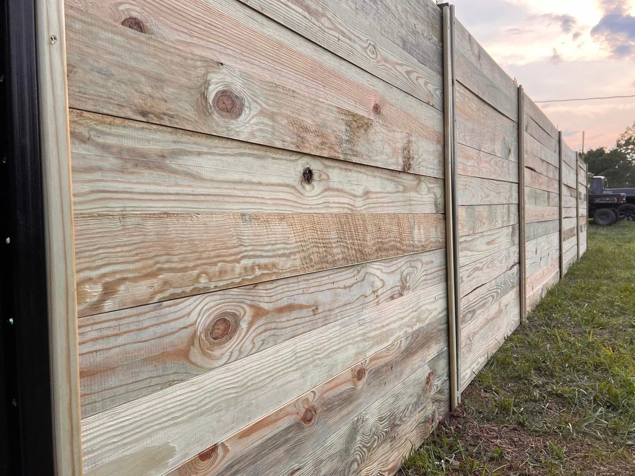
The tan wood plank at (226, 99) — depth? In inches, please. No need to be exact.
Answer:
69 in.
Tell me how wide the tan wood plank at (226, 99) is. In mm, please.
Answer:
179 mm.
